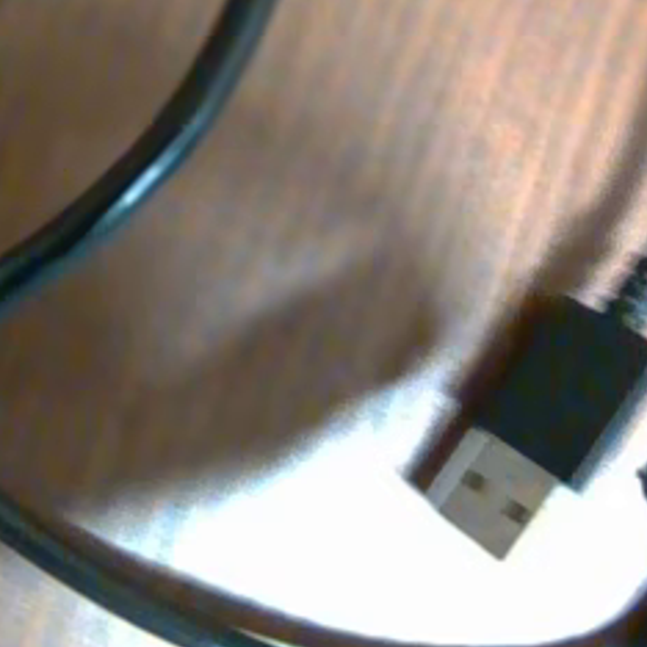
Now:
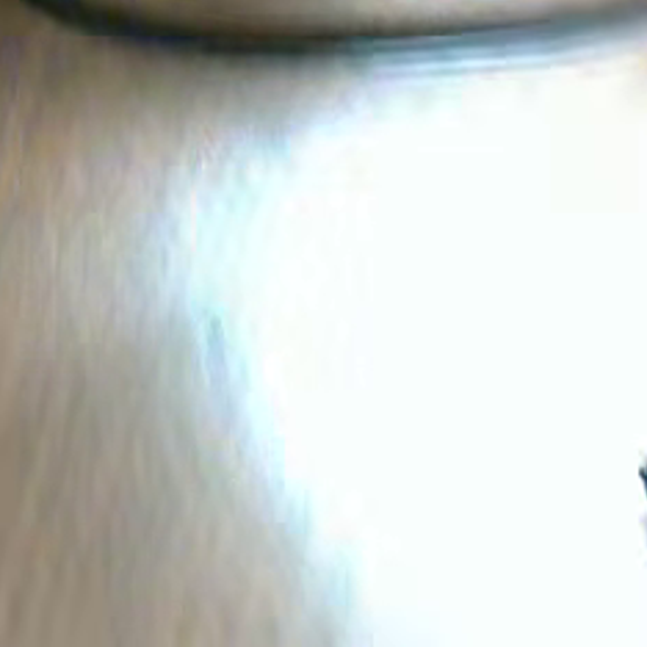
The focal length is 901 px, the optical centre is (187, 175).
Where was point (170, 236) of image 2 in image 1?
out of view
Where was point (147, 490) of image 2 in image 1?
out of view
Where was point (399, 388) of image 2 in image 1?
out of view
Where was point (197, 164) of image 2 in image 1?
out of view
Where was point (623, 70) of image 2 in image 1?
out of view
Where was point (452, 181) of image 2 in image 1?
out of view
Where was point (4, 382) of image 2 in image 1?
out of view
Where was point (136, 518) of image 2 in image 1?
out of view
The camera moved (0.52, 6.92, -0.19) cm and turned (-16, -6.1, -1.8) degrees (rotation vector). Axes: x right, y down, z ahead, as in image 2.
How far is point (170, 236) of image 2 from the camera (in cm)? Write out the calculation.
In image 1: out of view, so can't triangulate
Estimated depth ≈ 13.9 cm
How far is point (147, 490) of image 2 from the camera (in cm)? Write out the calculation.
In image 1: out of view, so can't triangulate
Estimated depth ≈ 15.3 cm
